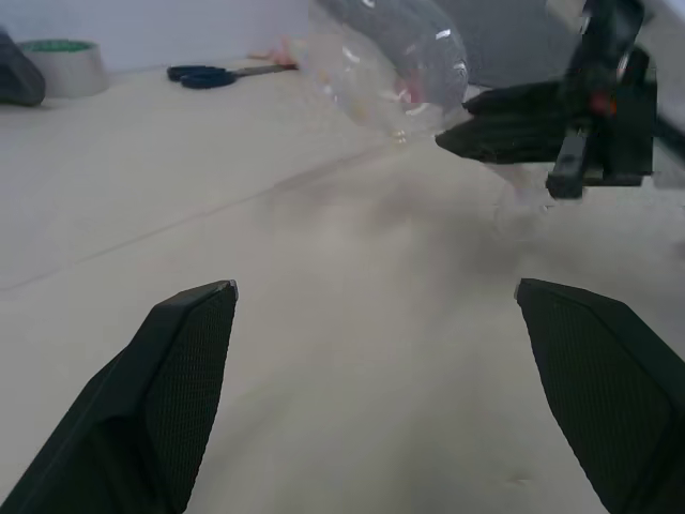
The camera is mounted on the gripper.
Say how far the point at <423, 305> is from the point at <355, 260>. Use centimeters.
5.0
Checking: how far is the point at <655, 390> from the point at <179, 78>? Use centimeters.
63.3
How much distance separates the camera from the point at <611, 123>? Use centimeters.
17.0
